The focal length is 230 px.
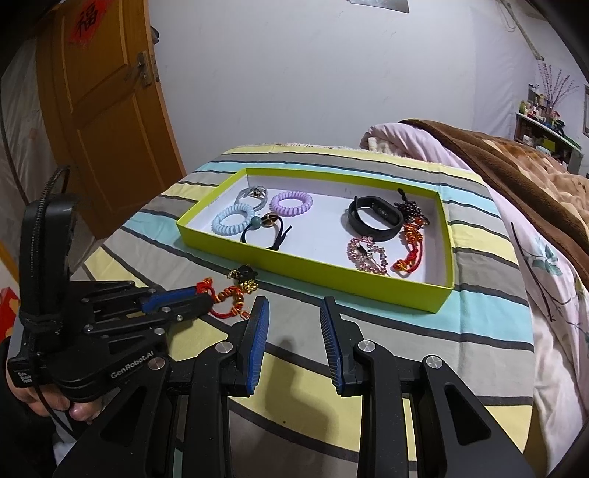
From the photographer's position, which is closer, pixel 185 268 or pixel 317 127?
pixel 185 268

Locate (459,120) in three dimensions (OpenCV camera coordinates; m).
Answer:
(1.227, -0.931, 1.131)

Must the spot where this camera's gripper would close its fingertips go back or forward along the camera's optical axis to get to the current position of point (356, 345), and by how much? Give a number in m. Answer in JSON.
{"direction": "back", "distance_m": 0.051}

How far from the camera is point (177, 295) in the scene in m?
0.168

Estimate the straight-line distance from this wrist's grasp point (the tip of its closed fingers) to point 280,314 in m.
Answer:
0.053

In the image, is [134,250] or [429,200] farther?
[134,250]

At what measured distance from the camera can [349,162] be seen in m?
0.382

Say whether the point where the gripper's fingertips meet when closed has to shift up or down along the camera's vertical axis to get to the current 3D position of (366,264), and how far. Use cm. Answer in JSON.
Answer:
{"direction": "up", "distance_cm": 2.1}

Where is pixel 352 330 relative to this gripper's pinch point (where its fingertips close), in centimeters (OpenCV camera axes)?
(2.5, -0.1, -3.9)

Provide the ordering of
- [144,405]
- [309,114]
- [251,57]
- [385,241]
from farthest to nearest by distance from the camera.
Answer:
[309,114] → [251,57] → [385,241] → [144,405]

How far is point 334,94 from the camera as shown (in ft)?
3.525

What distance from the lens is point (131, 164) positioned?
933 mm

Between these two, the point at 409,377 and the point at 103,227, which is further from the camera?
the point at 103,227

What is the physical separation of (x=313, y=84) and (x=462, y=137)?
0.893 metres

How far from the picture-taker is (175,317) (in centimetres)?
14.8

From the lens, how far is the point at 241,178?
331 mm

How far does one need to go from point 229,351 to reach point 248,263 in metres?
0.143

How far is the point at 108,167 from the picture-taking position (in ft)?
3.036

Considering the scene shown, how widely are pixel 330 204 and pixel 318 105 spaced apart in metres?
1.140

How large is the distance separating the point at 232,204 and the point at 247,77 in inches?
43.97

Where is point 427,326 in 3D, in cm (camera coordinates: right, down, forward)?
(10.7, 6.3, 15.0)

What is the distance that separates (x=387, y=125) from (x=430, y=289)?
65.7cm

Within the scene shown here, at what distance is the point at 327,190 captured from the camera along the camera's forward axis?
0.979 feet

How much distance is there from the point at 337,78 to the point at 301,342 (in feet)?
4.452

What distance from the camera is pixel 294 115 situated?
3.804 feet

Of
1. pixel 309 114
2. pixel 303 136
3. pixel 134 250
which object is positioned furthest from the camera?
pixel 303 136

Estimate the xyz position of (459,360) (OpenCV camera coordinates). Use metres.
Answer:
(0.126, 0.086, 0.120)
